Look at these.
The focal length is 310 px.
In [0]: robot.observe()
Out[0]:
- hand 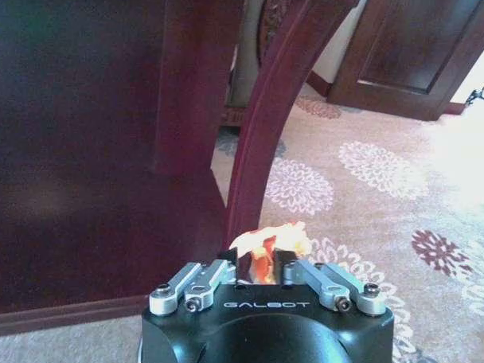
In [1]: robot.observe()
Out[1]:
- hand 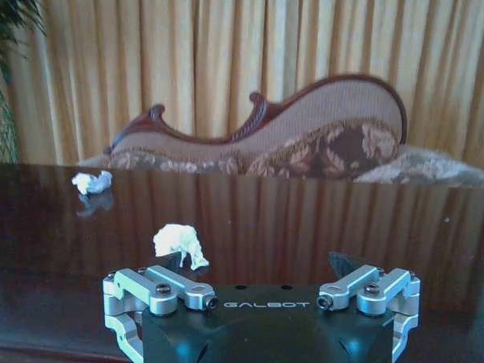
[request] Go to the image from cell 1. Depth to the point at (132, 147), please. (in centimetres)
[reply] 166.3 cm.
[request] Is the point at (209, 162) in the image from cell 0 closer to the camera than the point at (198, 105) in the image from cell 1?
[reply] Yes.
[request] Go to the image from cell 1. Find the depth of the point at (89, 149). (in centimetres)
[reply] 245.2 cm.
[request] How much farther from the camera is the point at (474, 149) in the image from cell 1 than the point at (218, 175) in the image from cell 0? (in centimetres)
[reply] 105.2 cm.
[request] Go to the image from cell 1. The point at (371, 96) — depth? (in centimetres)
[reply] 161.2 cm.
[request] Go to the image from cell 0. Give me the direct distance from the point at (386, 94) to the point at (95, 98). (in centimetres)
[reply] 185.2 cm.
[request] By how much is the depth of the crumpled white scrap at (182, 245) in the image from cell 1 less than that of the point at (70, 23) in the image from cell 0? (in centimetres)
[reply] 36.7 cm.
